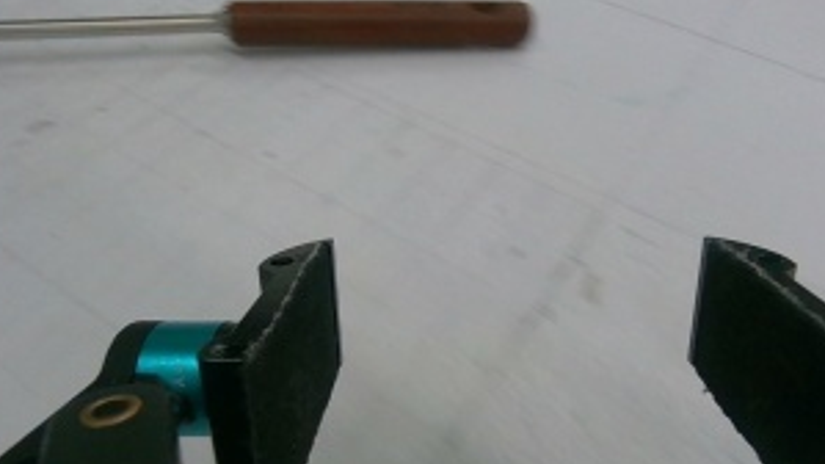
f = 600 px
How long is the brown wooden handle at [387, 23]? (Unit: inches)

Around 4.8 inches

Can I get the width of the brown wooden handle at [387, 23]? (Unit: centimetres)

Around 1.8 centimetres

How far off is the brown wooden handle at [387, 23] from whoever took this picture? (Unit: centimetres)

Around 24.7 centimetres

